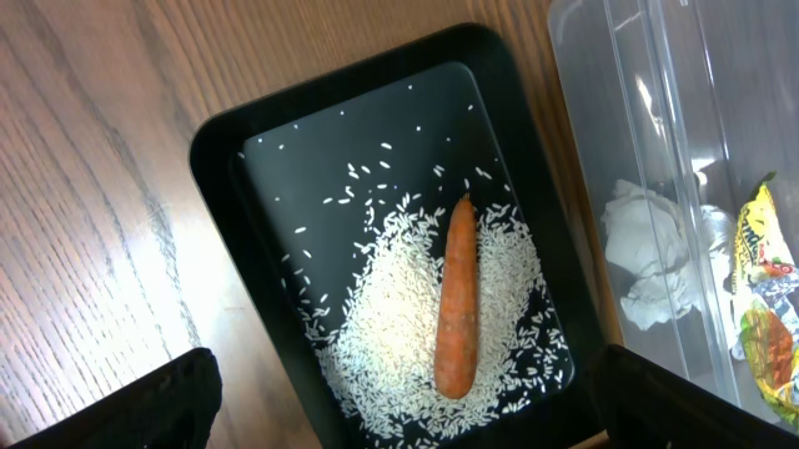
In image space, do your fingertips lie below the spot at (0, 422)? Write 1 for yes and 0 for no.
0
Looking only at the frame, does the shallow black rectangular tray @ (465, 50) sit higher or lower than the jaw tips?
higher
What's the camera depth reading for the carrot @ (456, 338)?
~25.6 cm
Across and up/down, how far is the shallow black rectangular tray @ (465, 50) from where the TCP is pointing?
right: 3.9 cm, up: 5.9 cm
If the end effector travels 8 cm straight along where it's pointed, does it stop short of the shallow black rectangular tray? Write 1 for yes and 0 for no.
1
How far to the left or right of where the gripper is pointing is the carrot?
right: 3.4 cm
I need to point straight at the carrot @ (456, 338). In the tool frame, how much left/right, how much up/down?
right: 3.4 cm, down: 10.4 cm
